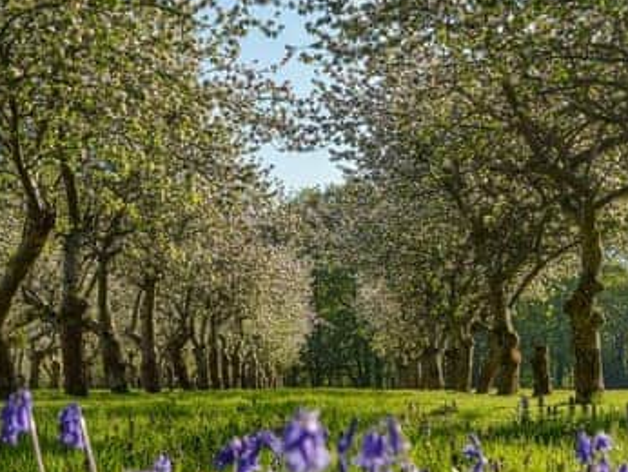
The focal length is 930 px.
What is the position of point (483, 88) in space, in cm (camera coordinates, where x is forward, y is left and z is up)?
(2381, -436, 380)

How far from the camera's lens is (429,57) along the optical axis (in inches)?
1071

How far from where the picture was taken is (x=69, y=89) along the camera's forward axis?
751 inches

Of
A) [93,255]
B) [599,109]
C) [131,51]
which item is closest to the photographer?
[131,51]

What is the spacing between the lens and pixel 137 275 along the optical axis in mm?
46647

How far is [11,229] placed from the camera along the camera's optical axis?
49.3m

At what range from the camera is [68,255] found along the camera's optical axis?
99.9 ft

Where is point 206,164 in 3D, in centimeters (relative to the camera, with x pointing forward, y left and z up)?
(2925, 335, 223)

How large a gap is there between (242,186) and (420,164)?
6958mm

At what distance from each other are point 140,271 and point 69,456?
35.0 m

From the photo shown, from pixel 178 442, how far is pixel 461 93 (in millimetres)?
17045

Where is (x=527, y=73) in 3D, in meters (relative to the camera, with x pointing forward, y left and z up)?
(20.67, -4.77, 3.63)

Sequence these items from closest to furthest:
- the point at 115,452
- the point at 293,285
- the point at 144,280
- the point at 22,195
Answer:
1. the point at 115,452
2. the point at 22,195
3. the point at 144,280
4. the point at 293,285

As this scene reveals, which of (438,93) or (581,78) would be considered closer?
(581,78)

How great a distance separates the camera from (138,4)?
1697 centimetres

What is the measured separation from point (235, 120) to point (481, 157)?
7.79 m

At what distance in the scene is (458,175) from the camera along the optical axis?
31933mm

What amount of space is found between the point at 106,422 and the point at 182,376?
131 feet

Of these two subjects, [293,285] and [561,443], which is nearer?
[561,443]

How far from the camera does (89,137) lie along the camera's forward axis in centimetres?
2189

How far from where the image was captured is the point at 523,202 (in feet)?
112

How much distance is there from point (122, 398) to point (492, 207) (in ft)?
48.4

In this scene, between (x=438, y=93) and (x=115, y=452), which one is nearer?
(x=115, y=452)
